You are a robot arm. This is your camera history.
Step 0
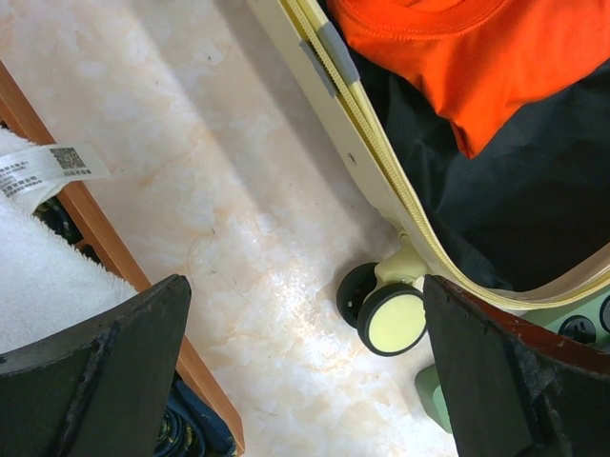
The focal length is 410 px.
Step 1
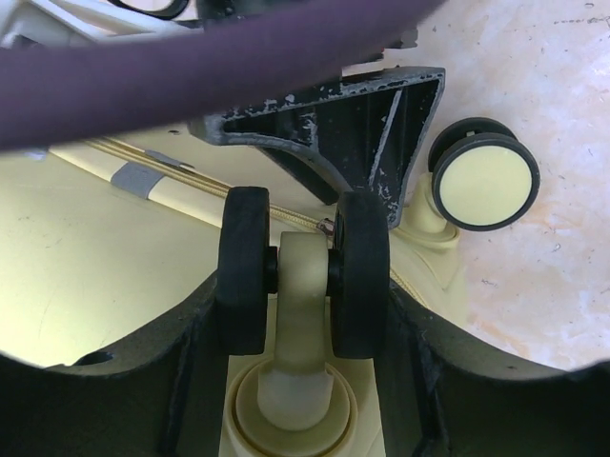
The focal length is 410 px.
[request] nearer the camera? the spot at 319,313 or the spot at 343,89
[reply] The spot at 319,313 is nearer.
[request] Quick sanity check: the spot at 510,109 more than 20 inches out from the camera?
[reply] No.
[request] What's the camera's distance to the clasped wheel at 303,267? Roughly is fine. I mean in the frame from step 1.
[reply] Estimated at 5 inches.
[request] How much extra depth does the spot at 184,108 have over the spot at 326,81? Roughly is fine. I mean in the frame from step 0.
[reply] By about 4 inches.
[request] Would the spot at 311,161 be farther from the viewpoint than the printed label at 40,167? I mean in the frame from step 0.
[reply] Yes.
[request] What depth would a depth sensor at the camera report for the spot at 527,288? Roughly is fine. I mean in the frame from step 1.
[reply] I'd say 11 inches.
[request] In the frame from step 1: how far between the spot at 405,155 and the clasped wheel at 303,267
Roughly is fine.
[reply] I'd say 4 inches.
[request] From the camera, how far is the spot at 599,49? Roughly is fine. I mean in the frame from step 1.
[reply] It's 8 inches away.
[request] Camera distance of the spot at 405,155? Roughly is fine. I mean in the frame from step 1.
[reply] Close to 7 inches.
